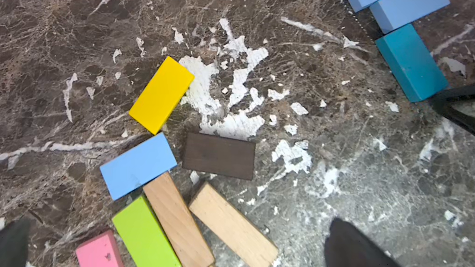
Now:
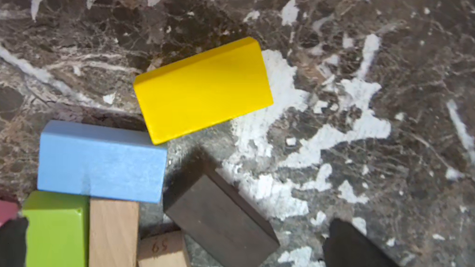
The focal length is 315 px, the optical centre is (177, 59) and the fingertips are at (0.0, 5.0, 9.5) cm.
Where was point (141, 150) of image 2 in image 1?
[150, 140]
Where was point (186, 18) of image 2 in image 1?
[136, 72]
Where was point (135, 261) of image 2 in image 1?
[187, 209]
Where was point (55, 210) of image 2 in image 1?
[127, 207]
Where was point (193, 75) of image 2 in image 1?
[151, 89]
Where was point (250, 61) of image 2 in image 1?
[173, 66]
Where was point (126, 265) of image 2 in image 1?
[185, 216]
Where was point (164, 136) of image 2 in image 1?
[157, 126]
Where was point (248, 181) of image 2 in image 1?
[220, 126]
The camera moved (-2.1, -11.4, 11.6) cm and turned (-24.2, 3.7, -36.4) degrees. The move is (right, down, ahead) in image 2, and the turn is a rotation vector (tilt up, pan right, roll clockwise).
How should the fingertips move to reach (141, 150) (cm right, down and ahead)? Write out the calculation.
Same point in image 1: (150, 140)
Lens distortion: small
With the camera's turn undone = (150, 140) rotated by (24.2, -3.7, 36.4) degrees = (129, -25)
Parallax in y = -25 - 150 = -175 px
Pixels from centre = -25 - 59 = -84 px
Depth = (focal length · move down - pixels from centre · move ahead) / parallax = (315 · (-11.4) - (-84) · 11.6) / (-175) = (-3591 - (-974.4)) / (-175) = -2616.6 / (-175) = 15.0 cm
Right of the camera ≈ -1.7 cm
Down from the camera ≈ 4.1 cm
Offset = (right, down, depth) - fingertips = (-1.7, 4.1, 15.0) - (0.0, 5.0, 9.5) = (-1.7, -0.9, 5.5) cm
Between the fingers? no
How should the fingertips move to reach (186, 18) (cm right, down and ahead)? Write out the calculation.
Same point in image 1: (136, 72)
Lens distortion: small
With the camera's turn undone = (136, 72) rotated by (24.2, -3.7, 36.4) degrees = (156, -96)
Parallax in y = -96 - 18 = -114 px
Pixels from centre = -96 - 59 = -155 px
Depth = (focal length · move down - pixels from centre · move ahead) / parallax = (315 · (-11.4) - (-155) · 11.6) / (-114) = (-3591 - (-1798)) / (-114) = -1793 / (-114) = 15.7 cm
Right of the camera ≈ 0.5 cm
Down from the camera ≈ -1.9 cm
Offset = (right, down, depth) - fingertips = (0.5, -1.9, 15.7) - (0.0, 5.0, 9.5) = (0.5, -6.9, 6.2) cm
Between the fingers? no
